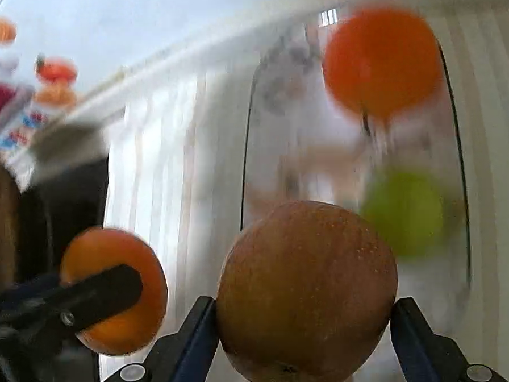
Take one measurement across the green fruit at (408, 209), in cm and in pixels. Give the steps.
Actual span ≈ 5.2 cm
Endpoints: (378, 174), (438, 244)
Span in the image = √((438 - 378)² + (244 - 174)²) = 92 px
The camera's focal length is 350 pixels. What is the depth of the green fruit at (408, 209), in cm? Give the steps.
Distance from the camera = focal length × actual span / span in the image = 350 × 5.2 / 92 = 19.8 cm
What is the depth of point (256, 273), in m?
0.102
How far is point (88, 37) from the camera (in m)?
0.279
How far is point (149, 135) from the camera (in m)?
0.370
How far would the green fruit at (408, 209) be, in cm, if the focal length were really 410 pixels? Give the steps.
Distance from the camera = focal length × actual span / span in the image = 410 × 5.2 / 92 = 23.2 cm
